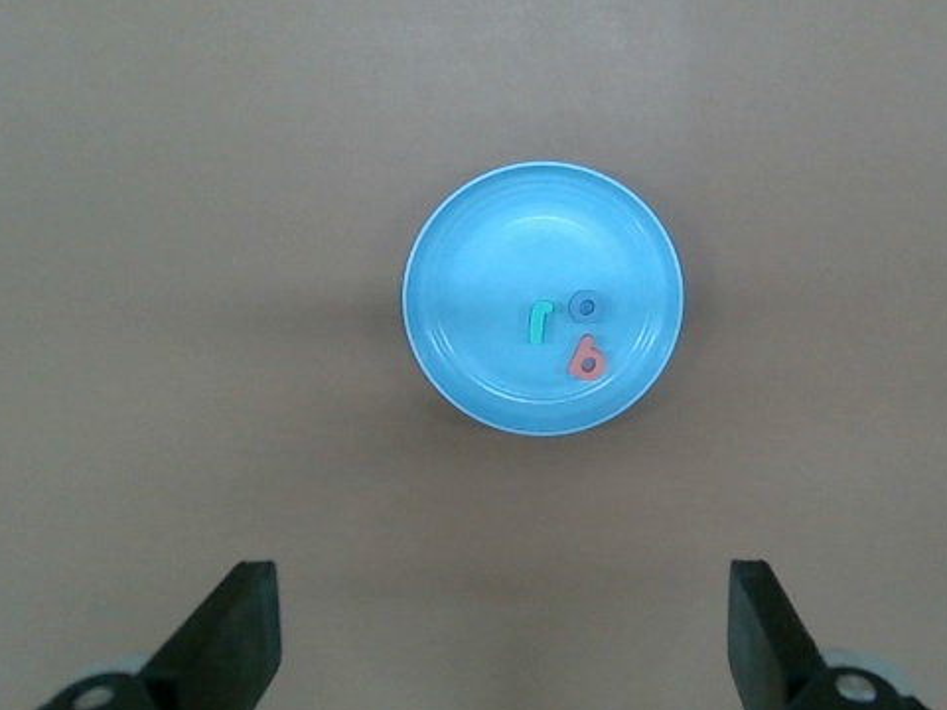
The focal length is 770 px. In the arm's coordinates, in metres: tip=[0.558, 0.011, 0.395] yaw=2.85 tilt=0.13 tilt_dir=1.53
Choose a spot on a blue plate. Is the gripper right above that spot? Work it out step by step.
Blue plate: pixel (541, 279)
Going straight down, the gripper lands at: (522, 258)
Gap right in the image ≈ 0.014 m
Gap up in the image ≈ -0.015 m
Image right, in the arm's axes = (cos(yaw), sin(yaw)) = (cos(2.85), sin(2.85)) = (-0.958, 0.287)
Image up, in the arm's axes = (-sin(yaw), cos(yaw)) = (-0.287, -0.958)
Move = gap right × image right + gap up × image up = 0.014 × (-0.958, 0.287) + (-0.015) × (-0.287, -0.958) = (-0.009, 0.018) m
Goal = tip + move = (0.558, 0.011) + (-0.009, 0.018) = (0.549, 0.029) m
Distance to move = √((-0.009)² + 0.018²) = 0.02012 m
Lined up (within 0.02 m)? 0.02012 ≥ 0.02, so no
